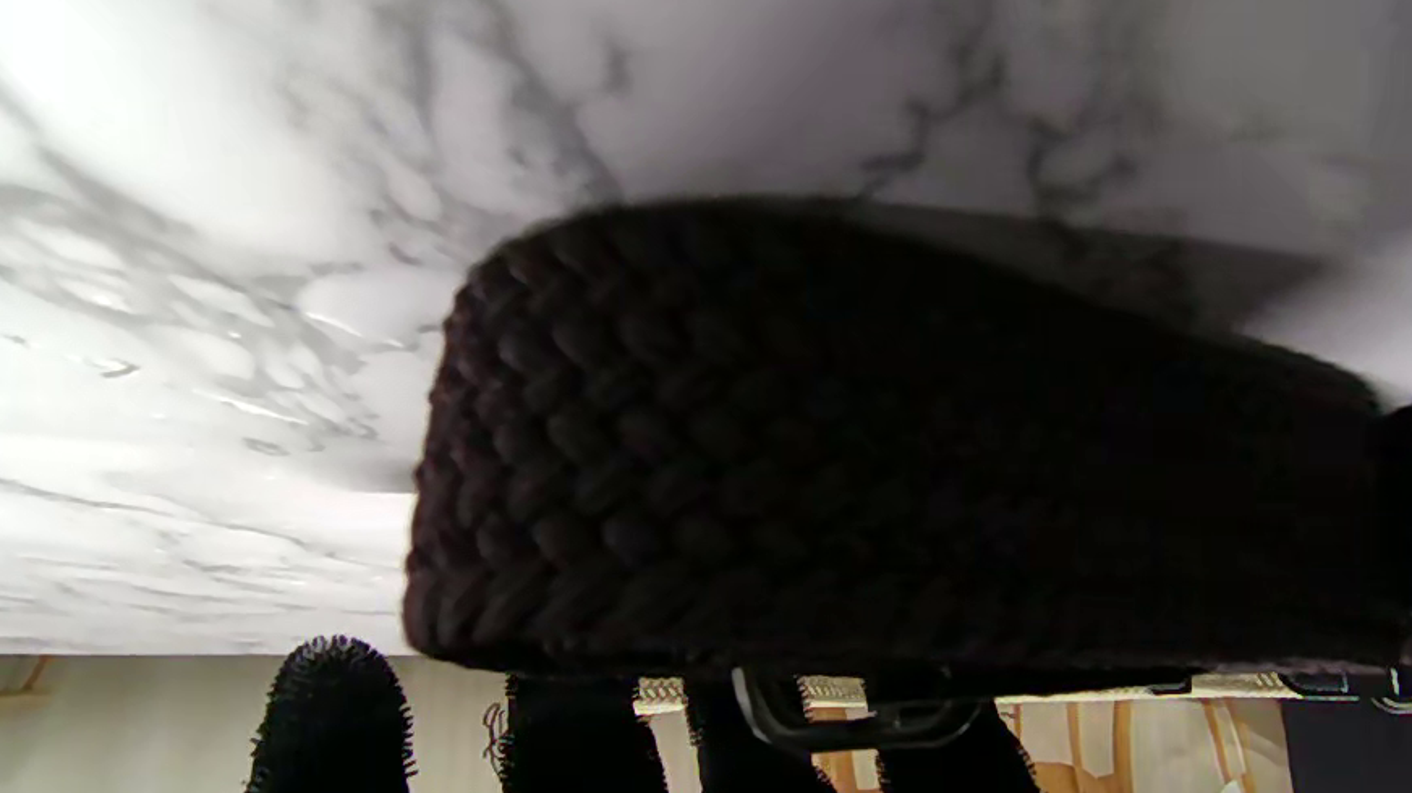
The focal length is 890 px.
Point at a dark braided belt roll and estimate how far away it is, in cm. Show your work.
Position in the image: (816, 452)
Edge pixels: (904, 241), (904, 667)
Size in pixels = 667 − 241 = 426 px
Physical size ≈ 3.0 cm
Depth = focal length × physical size / size in pixels = 890 × 3.0 / 426 = 6.3 cm
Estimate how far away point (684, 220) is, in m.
0.06
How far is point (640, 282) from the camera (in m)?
0.06
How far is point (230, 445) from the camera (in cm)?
12.3
